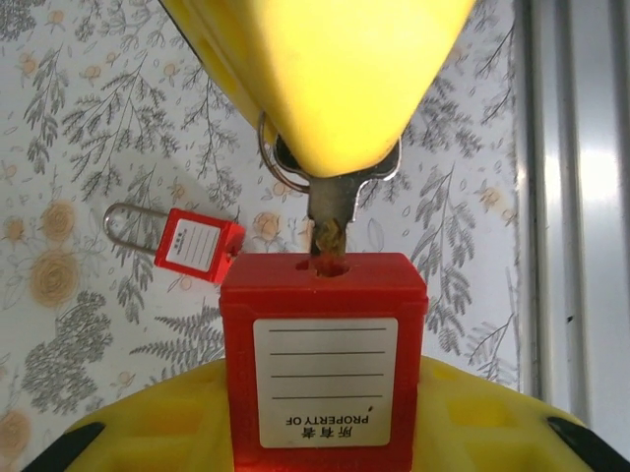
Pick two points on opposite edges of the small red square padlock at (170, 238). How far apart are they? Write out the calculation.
Actual span ≈ 3.7 cm
Edges: (164, 267), (178, 209)
Span in pixels = √((178 − 164)² + (267 − 209)²) = 60 px
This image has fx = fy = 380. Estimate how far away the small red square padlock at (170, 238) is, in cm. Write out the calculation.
Depth = focal length × actual span / span in pixels = 380 × 3.7 / 60 = 23.4 cm
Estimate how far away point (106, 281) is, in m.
0.263
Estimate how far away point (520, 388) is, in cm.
20.5
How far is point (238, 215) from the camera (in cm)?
25.3
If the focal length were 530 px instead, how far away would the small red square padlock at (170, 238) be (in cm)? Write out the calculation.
Depth = focal length × actual span / span in pixels = 530 × 3.7 / 60 = 32.7 cm
